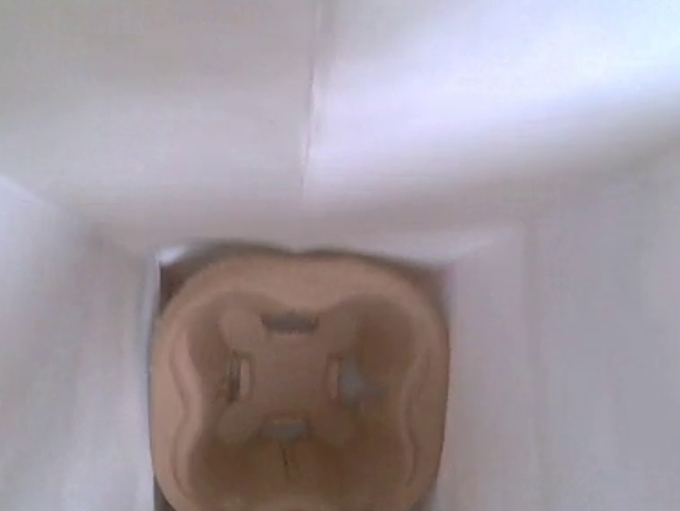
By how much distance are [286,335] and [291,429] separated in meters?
0.038

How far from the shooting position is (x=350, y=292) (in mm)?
250

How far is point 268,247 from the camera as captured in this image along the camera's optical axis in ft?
0.776

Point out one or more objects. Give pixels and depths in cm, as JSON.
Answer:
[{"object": "moulded pulp carrier", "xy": [295, 410], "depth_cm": 27.4}]

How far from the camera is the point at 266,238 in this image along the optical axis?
0.736 ft

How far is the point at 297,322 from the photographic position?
0.268 metres

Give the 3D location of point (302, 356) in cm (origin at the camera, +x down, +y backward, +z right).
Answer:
(4.0, -27.4, -1.5)

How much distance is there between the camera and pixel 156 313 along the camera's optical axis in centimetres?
23.8

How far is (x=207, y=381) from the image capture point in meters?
0.247

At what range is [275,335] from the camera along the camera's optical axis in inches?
10.69

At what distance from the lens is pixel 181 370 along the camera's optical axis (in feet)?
0.775

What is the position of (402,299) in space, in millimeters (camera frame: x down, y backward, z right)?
(16, -249, 22)

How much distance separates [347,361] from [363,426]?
0.026 m
